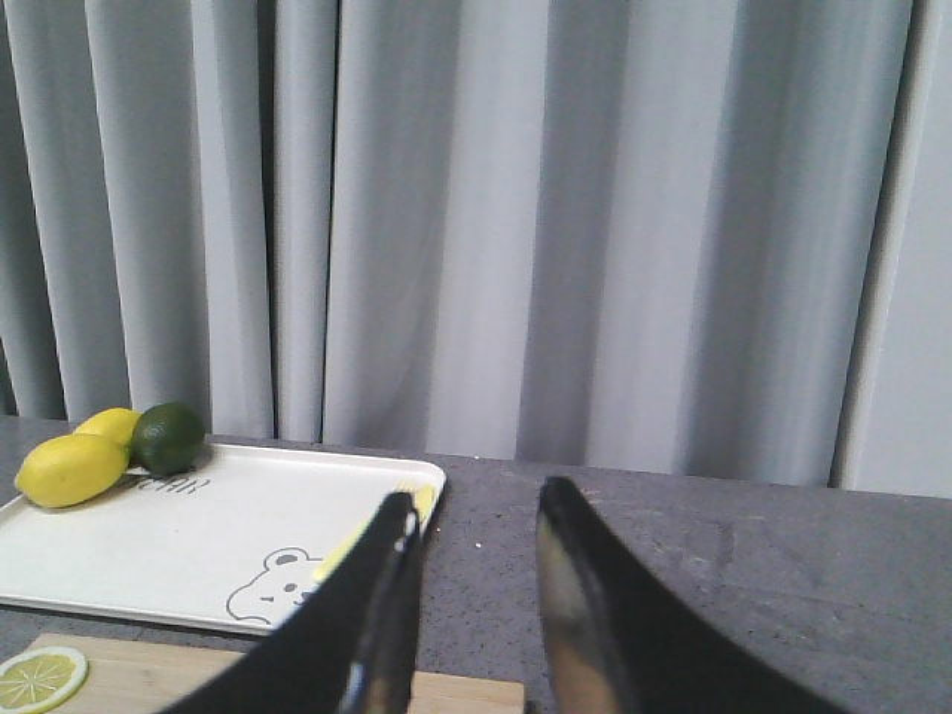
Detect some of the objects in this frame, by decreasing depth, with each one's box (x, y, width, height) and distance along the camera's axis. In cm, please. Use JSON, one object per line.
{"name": "gray curtain", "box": [0, 0, 910, 483], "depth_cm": 73.6}
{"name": "yellow lemon", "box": [74, 408, 67, 40], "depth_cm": 72.4}
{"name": "yellow lemon", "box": [15, 433, 113, 74], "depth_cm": 65.1}
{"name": "white tray", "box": [0, 445, 445, 187], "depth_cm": 61.9}
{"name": "wooden cutting board", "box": [31, 634, 493, 80], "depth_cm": 45.7}

